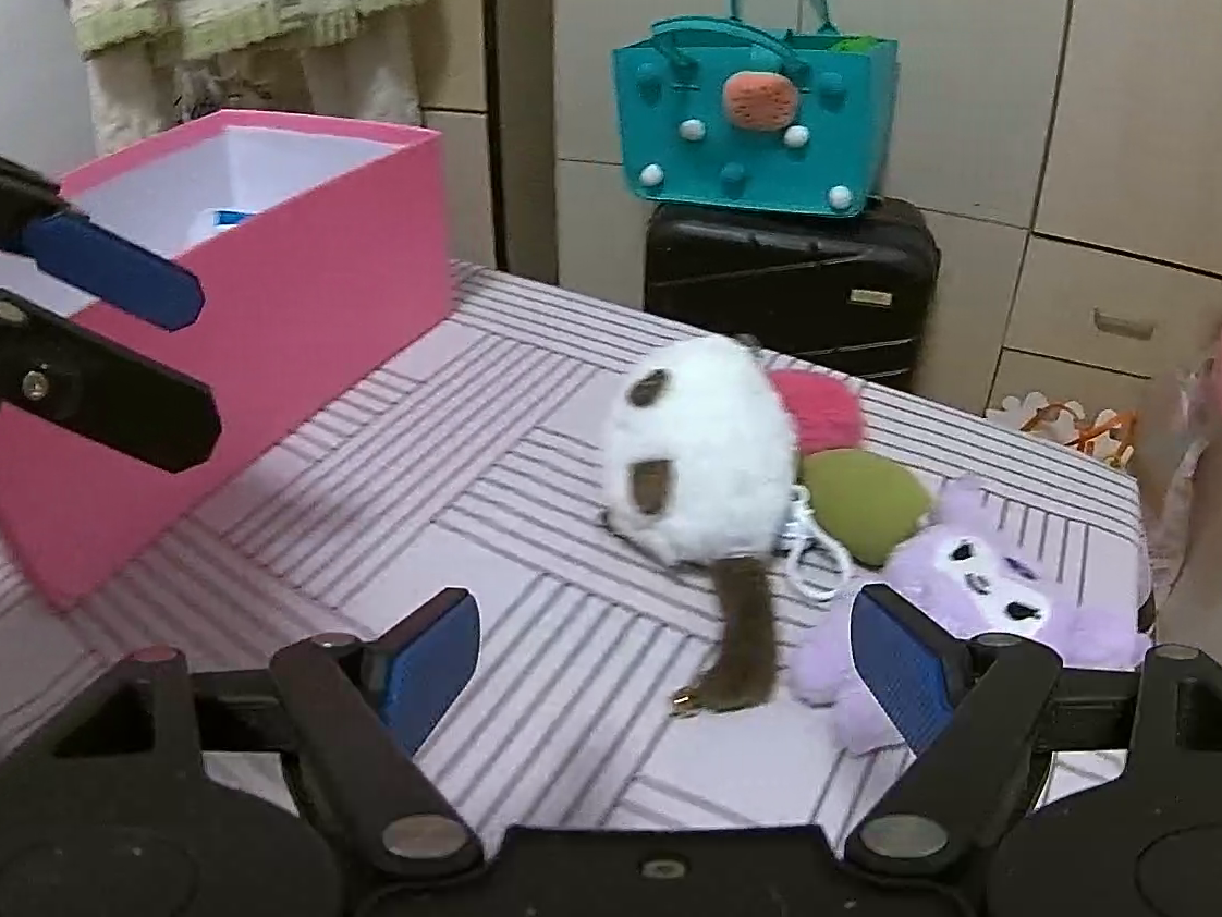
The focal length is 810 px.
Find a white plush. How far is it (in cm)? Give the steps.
Pixel: (719, 425)
Edges: (692, 338), (705, 564)
Apparent size = √((705 − 692)² + (564 − 338)²) = 226 px
Real size ≈ 8.0 cm
Distance = focal length × real size ÷ apparent size = 810 × 8.0 ÷ 226 = 28.7 cm
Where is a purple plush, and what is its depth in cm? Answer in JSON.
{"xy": [961, 572], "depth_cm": 25.4}
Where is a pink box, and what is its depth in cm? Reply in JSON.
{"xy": [326, 282], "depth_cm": 35.7}
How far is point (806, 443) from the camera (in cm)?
32.4
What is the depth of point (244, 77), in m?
1.272
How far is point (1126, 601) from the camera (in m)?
0.289
